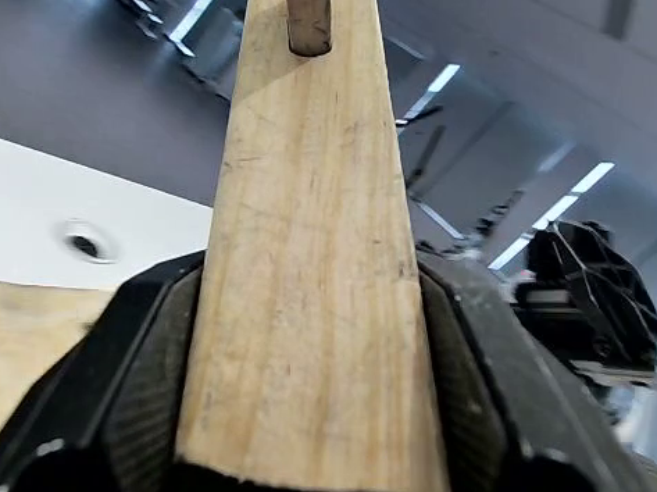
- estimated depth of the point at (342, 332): 72 mm
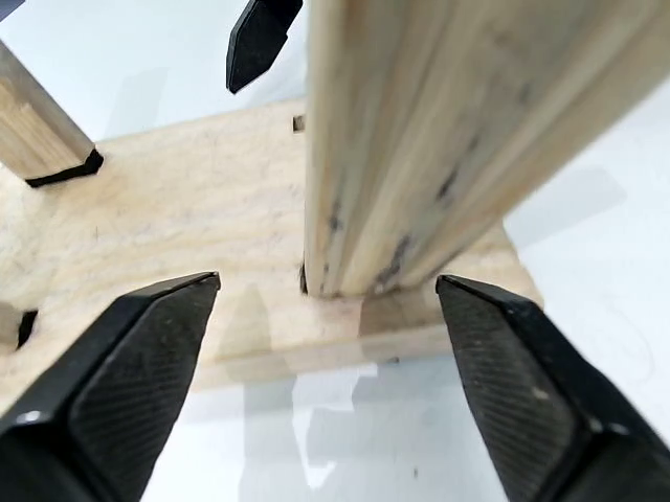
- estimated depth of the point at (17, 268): 143 mm
